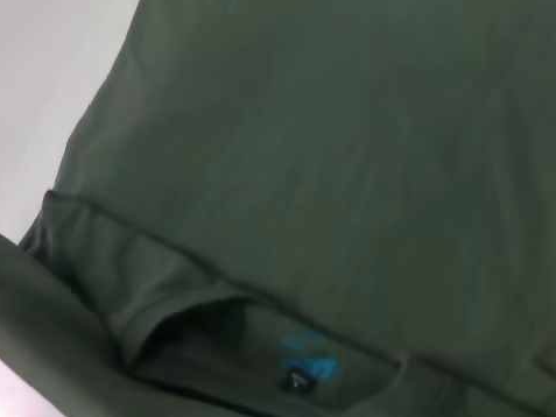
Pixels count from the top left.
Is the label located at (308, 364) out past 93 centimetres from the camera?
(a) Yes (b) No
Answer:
(b)
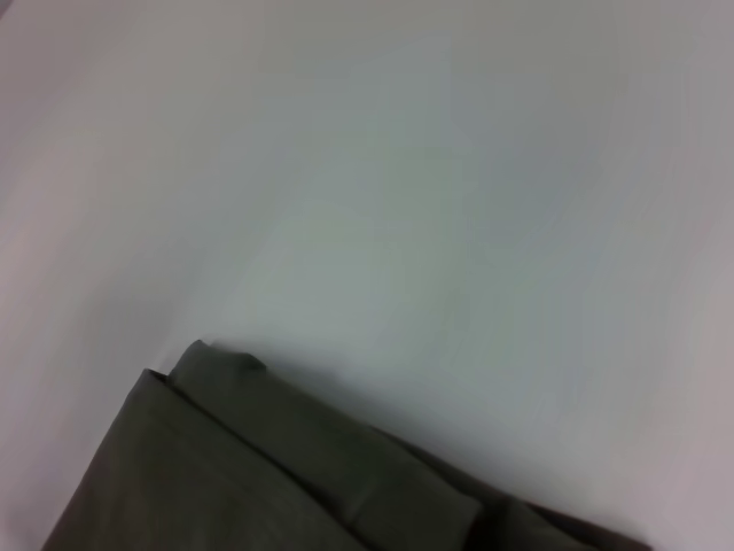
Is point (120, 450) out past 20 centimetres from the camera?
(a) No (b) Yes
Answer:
(b)
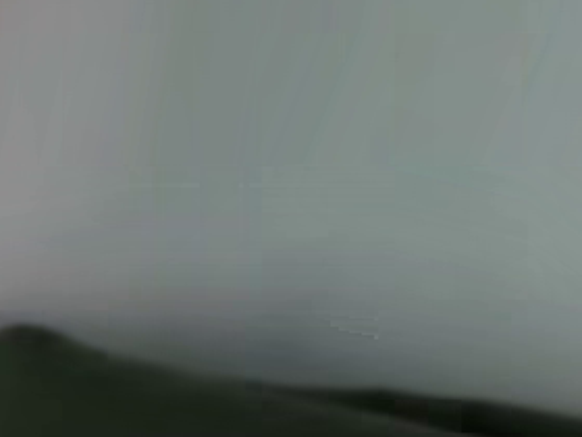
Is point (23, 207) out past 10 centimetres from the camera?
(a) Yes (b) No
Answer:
(a)
